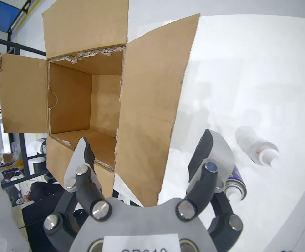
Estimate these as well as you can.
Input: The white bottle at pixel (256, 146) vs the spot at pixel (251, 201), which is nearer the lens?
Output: white bottle at pixel (256, 146)
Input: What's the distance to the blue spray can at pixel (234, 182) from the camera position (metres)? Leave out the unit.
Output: 0.199
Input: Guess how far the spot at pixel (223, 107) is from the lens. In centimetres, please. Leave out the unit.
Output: 26.0
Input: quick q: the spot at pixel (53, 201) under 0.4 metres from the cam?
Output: No.
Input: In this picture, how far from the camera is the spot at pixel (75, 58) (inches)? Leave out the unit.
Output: 10.8
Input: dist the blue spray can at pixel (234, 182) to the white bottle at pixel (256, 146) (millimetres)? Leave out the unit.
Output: 74
